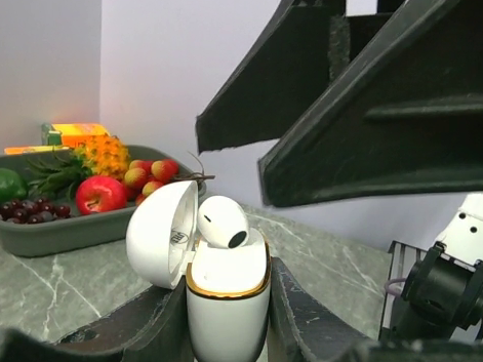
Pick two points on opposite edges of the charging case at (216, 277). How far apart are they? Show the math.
Actual size ≈ 5.3 cm
Edge pixels: (155, 191), (263, 344)
Size in pixels = sqrt((263 - 155)^2 + (344 - 191)^2) = 187 px
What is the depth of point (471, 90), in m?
0.116
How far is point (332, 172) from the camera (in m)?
0.113
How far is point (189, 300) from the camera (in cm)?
10.3
